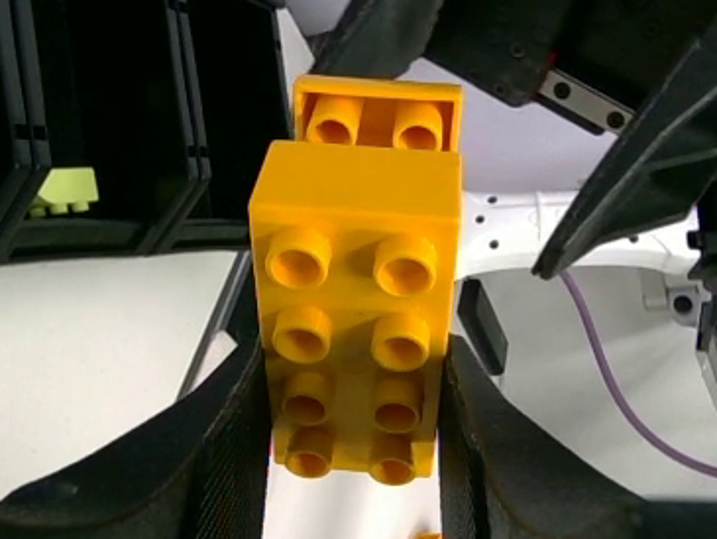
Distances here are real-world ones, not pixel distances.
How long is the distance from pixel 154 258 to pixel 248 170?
98 mm

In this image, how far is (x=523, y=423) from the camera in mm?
99

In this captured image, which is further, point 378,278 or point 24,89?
point 24,89

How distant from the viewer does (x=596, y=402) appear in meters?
1.453

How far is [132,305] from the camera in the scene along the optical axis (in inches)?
19.90

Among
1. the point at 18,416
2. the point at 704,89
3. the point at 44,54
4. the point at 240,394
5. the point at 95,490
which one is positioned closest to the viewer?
the point at 95,490

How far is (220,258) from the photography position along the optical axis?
59.6 cm

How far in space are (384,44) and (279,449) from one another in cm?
13.0

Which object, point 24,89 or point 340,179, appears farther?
point 24,89

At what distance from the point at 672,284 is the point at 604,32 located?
792mm

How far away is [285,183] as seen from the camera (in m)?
0.115

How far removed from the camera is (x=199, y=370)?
55.6 centimetres

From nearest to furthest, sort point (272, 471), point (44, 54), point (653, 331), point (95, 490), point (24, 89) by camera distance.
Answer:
1. point (95, 490)
2. point (24, 89)
3. point (44, 54)
4. point (272, 471)
5. point (653, 331)

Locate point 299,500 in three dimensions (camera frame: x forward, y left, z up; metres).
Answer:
(0.667, 0.050, -0.198)

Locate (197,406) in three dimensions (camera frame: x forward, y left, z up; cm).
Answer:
(10.6, 2.2, -1.9)

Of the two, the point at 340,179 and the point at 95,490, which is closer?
the point at 95,490

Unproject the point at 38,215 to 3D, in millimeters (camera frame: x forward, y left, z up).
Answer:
(420, 172, 29)

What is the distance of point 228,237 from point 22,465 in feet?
0.673

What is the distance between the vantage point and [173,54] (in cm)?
45.3

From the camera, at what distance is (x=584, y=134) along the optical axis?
866 mm

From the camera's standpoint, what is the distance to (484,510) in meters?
0.081

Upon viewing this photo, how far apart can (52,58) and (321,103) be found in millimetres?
388

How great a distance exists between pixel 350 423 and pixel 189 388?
41.9 centimetres
